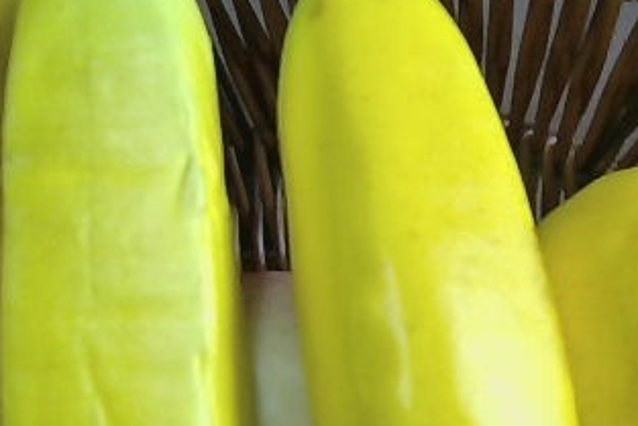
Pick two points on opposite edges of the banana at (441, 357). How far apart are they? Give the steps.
True size ≈ 4.0 cm
Opposite edges: (308, 374), (561, 343)
Size in pixels = √((561 − 308)² + (374 − 343)²) = 255 px
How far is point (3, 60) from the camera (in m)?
0.170
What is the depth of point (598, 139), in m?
0.215
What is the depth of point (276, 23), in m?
0.205
